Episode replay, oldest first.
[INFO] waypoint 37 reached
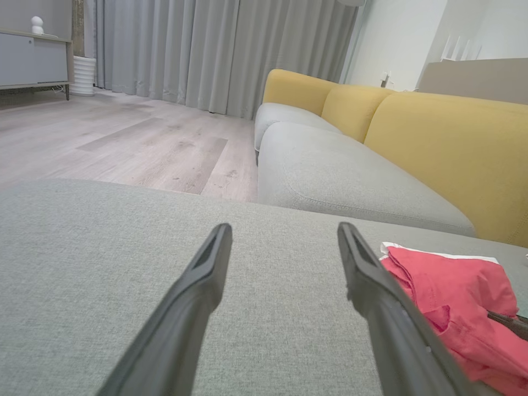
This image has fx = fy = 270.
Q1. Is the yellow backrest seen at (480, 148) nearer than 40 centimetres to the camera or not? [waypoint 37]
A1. No.

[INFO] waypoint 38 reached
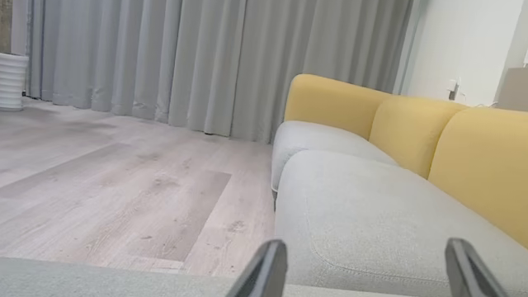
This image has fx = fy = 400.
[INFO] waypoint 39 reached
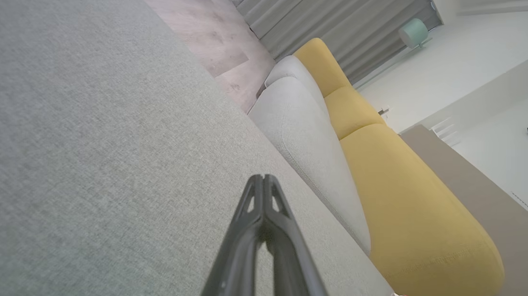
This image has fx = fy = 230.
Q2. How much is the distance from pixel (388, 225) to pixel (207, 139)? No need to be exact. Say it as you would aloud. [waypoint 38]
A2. Two hundred seventy-one centimetres.

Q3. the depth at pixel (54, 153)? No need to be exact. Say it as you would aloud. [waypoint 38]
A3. Two hundred twenty-five centimetres.

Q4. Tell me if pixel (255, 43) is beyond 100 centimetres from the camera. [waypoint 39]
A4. Yes.

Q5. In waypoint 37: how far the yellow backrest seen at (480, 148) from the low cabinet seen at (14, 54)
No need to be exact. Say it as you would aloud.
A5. Two hundred sixty-three centimetres.

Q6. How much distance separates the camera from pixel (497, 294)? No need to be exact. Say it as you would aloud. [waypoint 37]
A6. Twenty-four centimetres.

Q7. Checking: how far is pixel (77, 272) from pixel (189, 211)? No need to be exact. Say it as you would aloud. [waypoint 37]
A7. Sixteen centimetres.

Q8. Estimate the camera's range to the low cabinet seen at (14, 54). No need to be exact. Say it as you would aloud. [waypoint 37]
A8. One hundred eighty centimetres.

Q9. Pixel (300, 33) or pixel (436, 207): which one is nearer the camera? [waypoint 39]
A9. Pixel (436, 207).

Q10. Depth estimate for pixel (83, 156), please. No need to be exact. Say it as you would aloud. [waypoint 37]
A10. One hundred forty-one centimetres.

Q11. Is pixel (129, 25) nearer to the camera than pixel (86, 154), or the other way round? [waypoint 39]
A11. Pixel (86, 154).

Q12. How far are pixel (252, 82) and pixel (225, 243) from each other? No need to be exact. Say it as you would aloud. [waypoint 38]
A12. Two hundred forty-three centimetres.

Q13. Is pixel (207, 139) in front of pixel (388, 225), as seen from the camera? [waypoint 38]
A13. No.

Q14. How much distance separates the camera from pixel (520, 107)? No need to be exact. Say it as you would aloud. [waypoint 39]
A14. One hundred sixty centimetres.

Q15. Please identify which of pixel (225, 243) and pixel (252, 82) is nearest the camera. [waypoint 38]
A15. Pixel (225, 243).

